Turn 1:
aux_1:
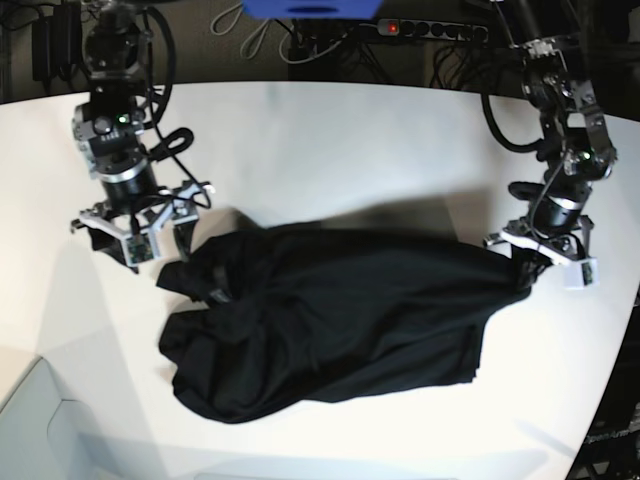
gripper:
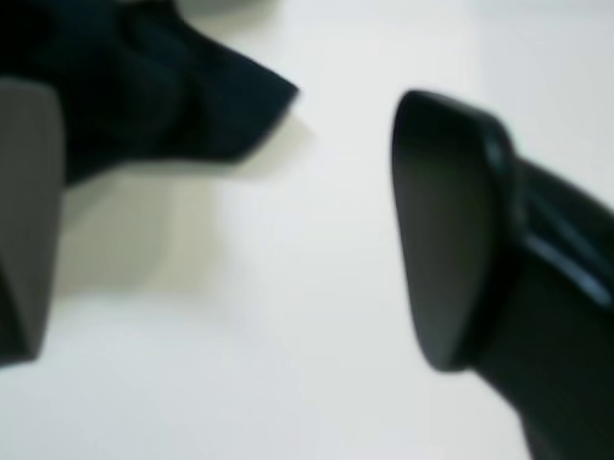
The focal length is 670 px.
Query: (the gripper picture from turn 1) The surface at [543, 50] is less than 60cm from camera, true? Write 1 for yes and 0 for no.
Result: 1
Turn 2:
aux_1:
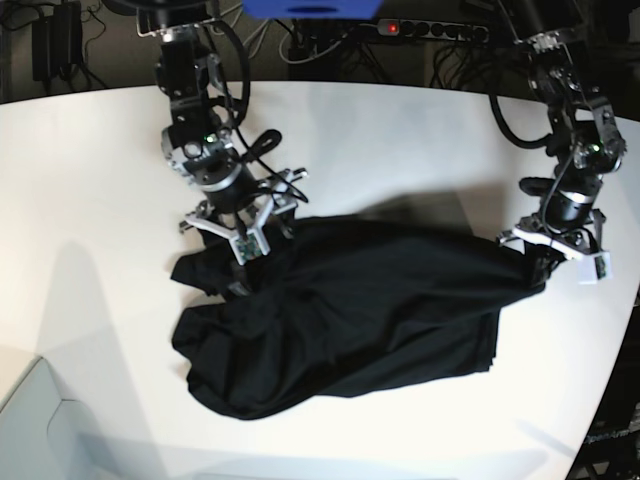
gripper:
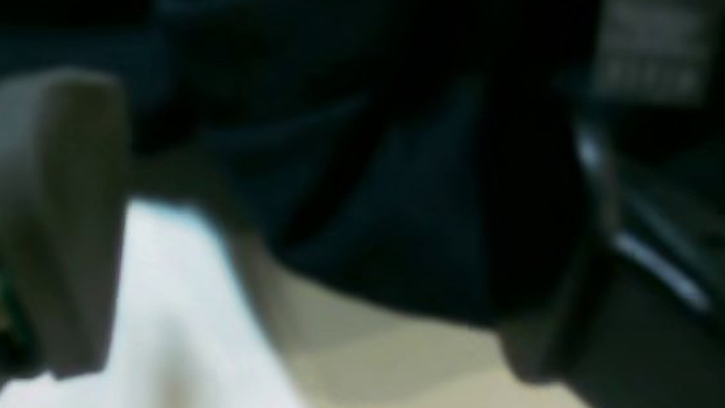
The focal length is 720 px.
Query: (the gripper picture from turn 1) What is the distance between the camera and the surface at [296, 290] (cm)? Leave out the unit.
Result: 24.6
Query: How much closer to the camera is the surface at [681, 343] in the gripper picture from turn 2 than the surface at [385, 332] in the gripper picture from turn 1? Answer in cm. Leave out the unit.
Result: 18.2
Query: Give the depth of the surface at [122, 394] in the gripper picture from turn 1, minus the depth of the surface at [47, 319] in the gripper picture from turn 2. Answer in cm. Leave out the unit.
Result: 12.7
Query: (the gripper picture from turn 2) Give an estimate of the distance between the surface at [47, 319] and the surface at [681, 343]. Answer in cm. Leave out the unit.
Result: 6.9
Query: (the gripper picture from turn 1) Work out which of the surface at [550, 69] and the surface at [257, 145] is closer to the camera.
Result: surface at [257, 145]
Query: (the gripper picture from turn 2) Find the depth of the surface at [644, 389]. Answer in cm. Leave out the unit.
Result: 7.9
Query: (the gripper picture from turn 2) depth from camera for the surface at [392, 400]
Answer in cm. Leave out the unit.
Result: 15.1
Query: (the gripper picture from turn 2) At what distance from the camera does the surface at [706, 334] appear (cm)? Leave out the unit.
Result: 7.0
